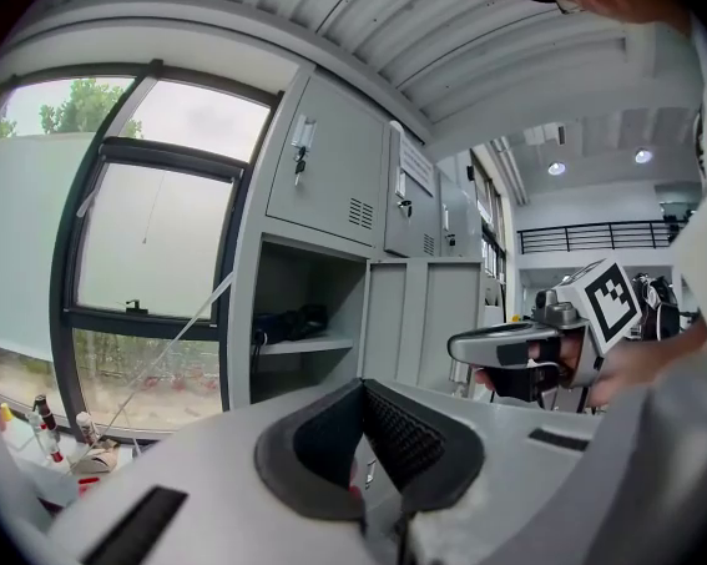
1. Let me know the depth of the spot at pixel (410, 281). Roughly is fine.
38cm
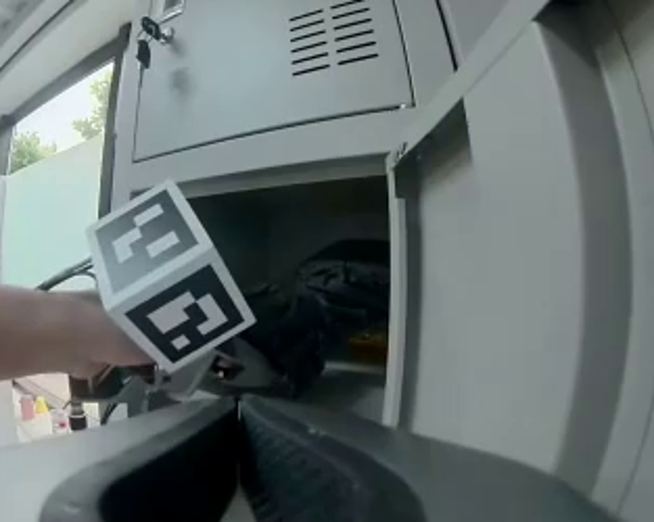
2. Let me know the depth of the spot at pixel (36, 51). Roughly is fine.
109cm
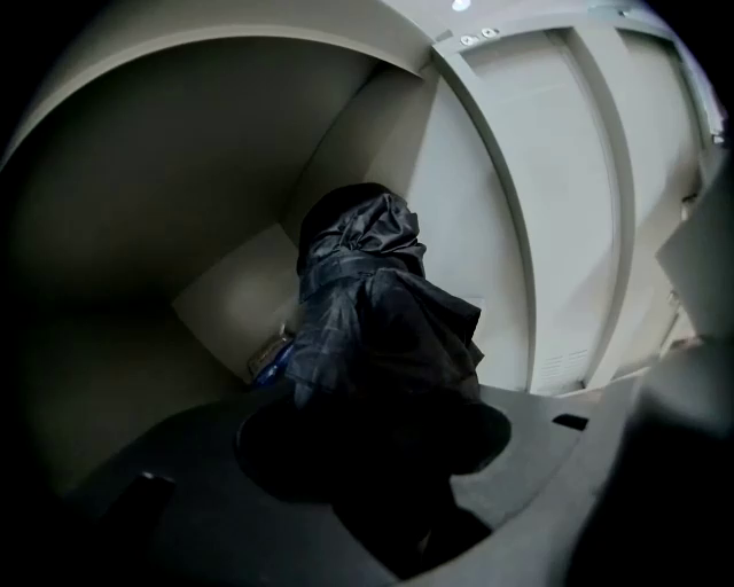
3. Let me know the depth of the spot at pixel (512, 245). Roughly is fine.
12cm
